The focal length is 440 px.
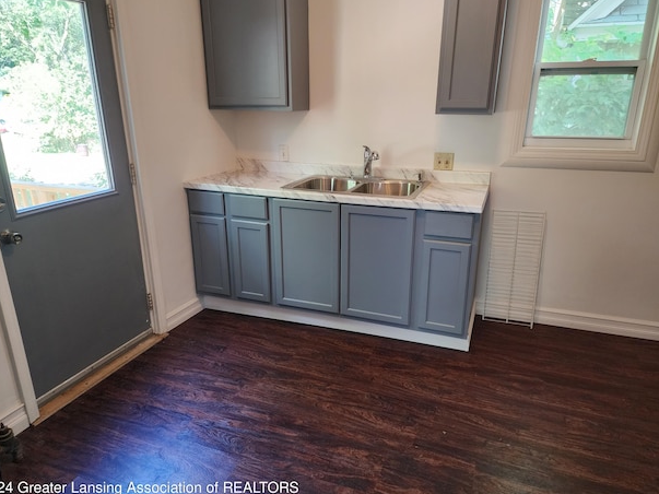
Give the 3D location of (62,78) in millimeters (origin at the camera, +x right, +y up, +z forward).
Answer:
(-1278, 809, 2114)

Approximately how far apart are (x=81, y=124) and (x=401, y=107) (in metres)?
1.91

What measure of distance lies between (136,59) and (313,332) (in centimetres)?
194

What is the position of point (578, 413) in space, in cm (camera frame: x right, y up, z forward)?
(121, -81, 214)

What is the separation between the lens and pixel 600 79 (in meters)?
2.62

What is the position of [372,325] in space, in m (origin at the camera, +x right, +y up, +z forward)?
(0.28, -0.51, 2.87)

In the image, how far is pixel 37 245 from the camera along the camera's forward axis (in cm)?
206

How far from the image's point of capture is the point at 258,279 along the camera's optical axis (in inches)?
117

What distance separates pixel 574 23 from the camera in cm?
259

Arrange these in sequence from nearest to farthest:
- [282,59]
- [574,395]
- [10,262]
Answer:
1. [10,262]
2. [574,395]
3. [282,59]

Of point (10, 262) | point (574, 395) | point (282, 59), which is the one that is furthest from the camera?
point (282, 59)

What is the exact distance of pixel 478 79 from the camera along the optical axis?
249 cm

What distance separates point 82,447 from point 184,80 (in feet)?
7.08

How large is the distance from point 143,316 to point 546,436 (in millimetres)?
2328

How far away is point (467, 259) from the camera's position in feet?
8.04

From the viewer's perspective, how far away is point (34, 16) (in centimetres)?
197

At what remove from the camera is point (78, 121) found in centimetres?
221

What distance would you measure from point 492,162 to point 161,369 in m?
2.40

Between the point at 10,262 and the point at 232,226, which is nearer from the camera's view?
the point at 10,262

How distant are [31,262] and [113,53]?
116 centimetres

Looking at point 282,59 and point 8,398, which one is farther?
point 282,59

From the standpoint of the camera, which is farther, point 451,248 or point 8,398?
point 451,248

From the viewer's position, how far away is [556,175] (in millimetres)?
2760
